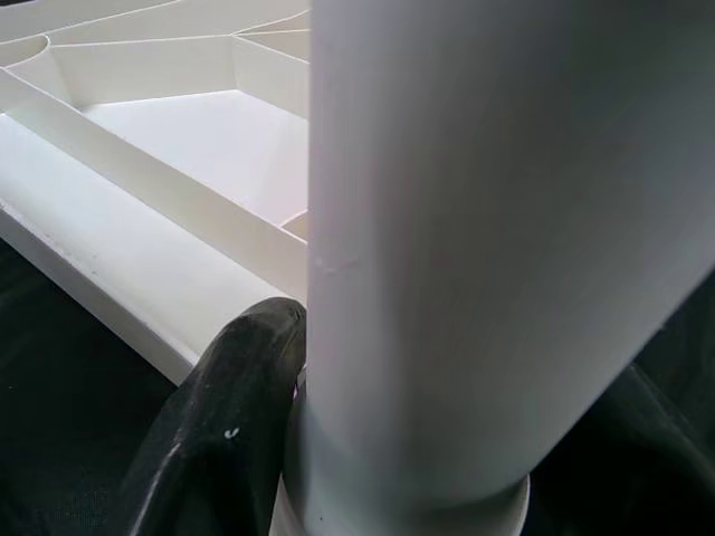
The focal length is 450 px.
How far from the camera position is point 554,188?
4.6 centimetres

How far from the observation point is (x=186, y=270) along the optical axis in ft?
0.504

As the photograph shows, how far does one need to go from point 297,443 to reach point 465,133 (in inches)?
1.93

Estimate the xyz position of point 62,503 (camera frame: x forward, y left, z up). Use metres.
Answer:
(0.114, 0.074, -0.060)

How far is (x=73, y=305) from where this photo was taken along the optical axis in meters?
0.152

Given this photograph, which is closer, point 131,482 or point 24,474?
point 131,482

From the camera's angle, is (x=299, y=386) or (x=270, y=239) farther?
(x=270, y=239)

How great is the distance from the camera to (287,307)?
3.05 inches

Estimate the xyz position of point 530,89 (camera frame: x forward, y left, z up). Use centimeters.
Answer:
(4.1, -1.6, 1.6)

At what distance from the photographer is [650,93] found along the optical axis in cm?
4.1

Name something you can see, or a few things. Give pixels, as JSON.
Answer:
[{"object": "leg", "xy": [492, 246]}]

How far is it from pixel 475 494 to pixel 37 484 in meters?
0.117

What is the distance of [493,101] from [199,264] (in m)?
0.134

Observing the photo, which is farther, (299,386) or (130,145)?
(130,145)

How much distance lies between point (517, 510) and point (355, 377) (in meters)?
0.033

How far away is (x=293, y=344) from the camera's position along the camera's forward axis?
71 millimetres

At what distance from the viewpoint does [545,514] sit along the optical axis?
6.2cm

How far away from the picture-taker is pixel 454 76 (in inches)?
1.67
